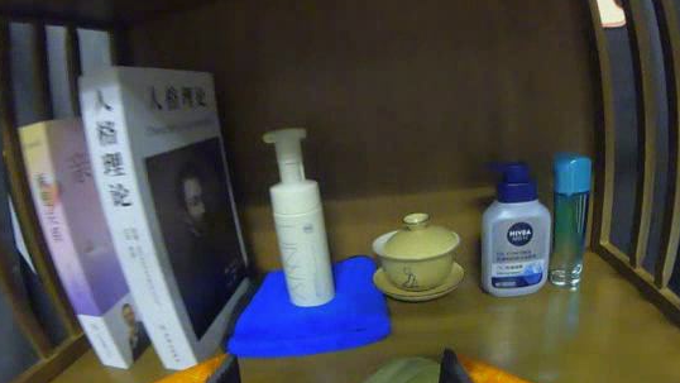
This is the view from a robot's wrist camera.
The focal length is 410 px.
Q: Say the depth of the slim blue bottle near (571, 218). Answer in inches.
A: 12.7 in
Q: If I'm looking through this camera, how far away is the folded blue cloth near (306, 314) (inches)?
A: 13.4 in
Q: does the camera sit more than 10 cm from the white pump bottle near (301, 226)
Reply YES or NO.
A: YES
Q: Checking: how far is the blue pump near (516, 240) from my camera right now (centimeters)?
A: 32.8 cm
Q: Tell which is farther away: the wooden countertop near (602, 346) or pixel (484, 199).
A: pixel (484, 199)
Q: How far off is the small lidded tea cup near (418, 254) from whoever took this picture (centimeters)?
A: 34.8 cm
